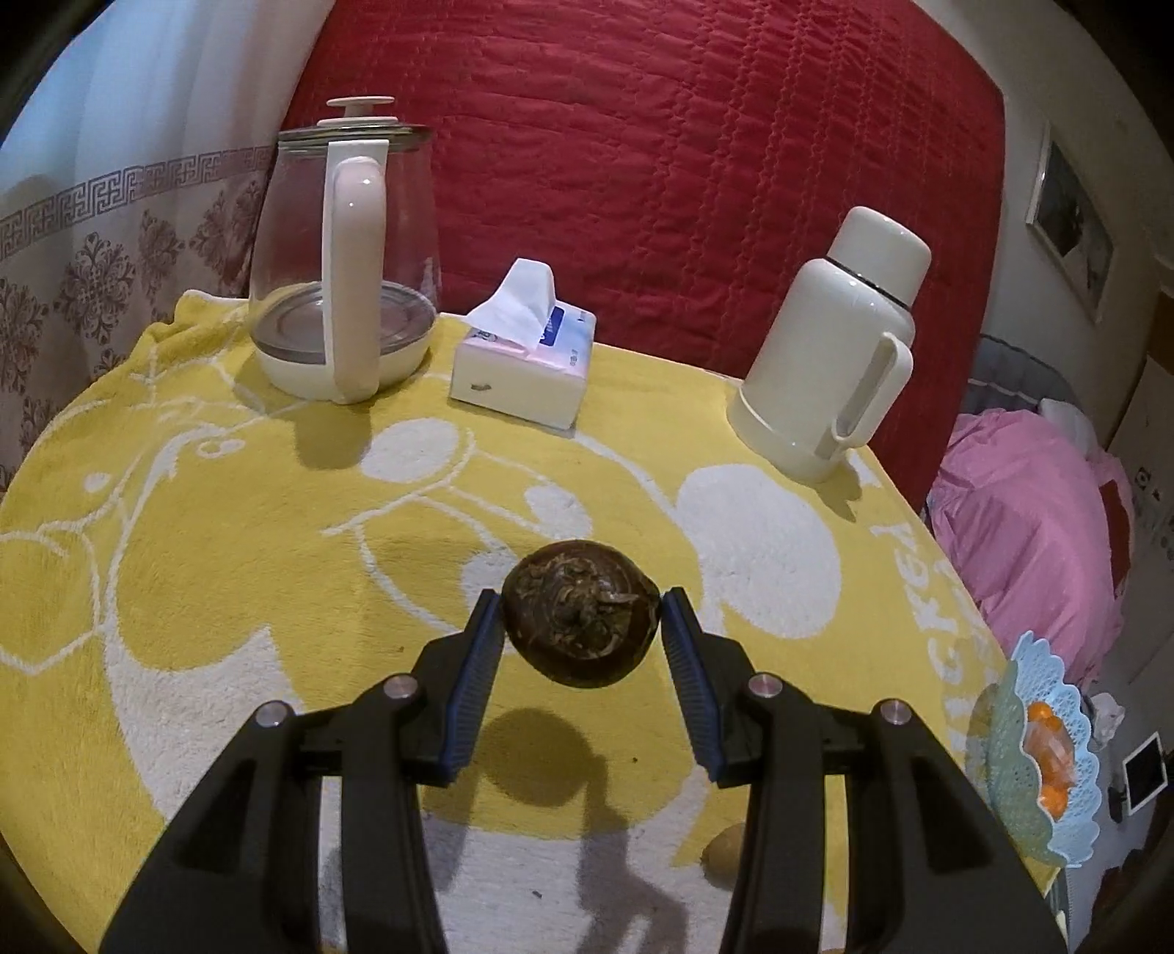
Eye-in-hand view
If the gripper picked up the yellow towel at pixel (213, 544), would it bring it closer to the camera or farther from the camera to place it at the tissue box at pixel (540, 385)?
Farther
When the tissue box at pixel (540, 385) is the comparison point, does the dark wrinkled round fruit at pixel (580, 607) sit closer to the camera or farther from it?
Closer
Relative to the tissue box at pixel (540, 385), is the yellow towel at pixel (213, 544) up or down in the image?
Down
From what you can see, is the dark wrinkled round fruit at pixel (580, 607) too wide to fit between fingers opened to 60 millimetres? Return a boolean.
False
To reach the tissue box at pixel (540, 385), which way would the yellow towel at pixel (213, 544) need to slide across the image, right or left?
Right
Left or right: which way does the dark wrinkled round fruit at pixel (580, 607) travel to reach the yellow towel at pixel (213, 544) in this shot?
Left
